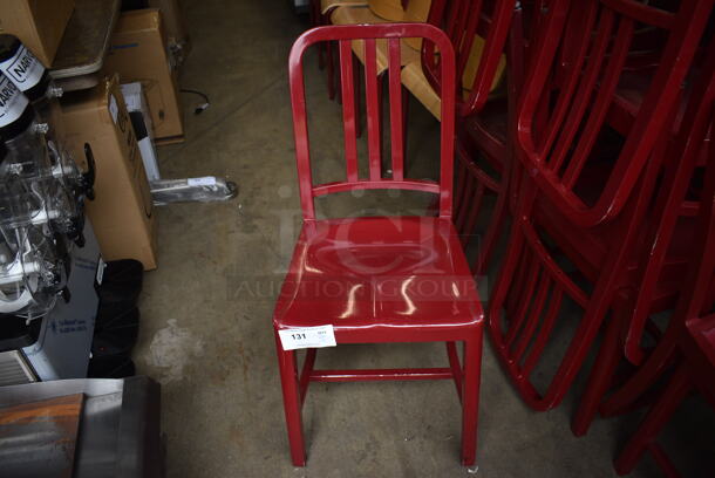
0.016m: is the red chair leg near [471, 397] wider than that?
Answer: Yes.
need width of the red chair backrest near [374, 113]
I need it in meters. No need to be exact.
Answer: 0.3m wide.
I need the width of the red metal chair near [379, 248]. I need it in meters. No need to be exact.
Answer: 0.3m, roughly.
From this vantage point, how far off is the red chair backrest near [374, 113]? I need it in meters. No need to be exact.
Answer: The depth is 2.0m.
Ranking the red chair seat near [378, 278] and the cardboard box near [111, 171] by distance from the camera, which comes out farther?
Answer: The cardboard box is farther.
